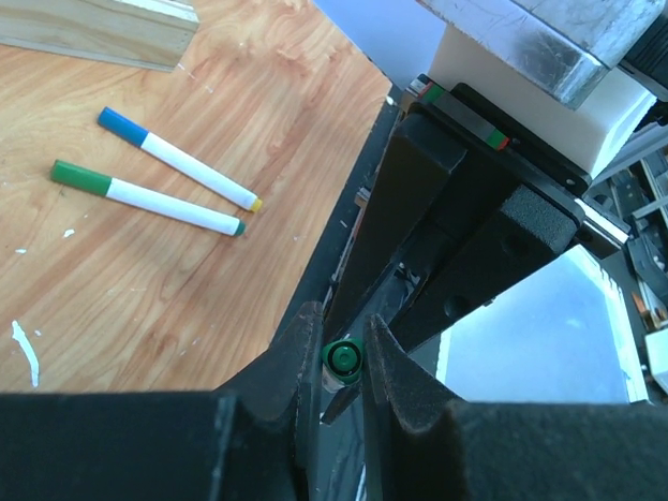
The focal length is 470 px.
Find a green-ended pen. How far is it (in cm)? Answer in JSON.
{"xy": [78, 177], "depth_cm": 26.9}
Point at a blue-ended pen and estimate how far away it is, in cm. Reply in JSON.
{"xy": [132, 133], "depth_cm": 30.8}
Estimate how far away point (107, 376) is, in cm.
23.8
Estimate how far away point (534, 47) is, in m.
0.084
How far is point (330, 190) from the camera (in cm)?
43.8
